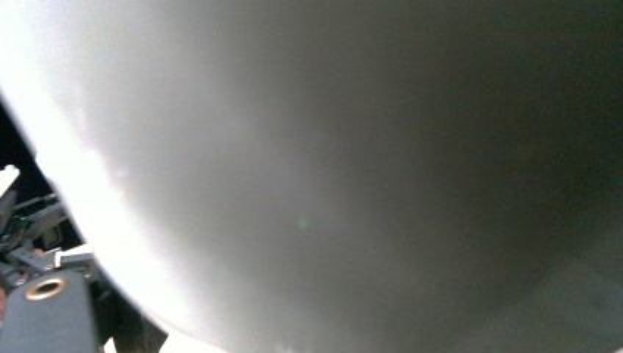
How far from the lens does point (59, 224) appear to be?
37.7 centimetres

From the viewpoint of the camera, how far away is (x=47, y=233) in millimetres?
363
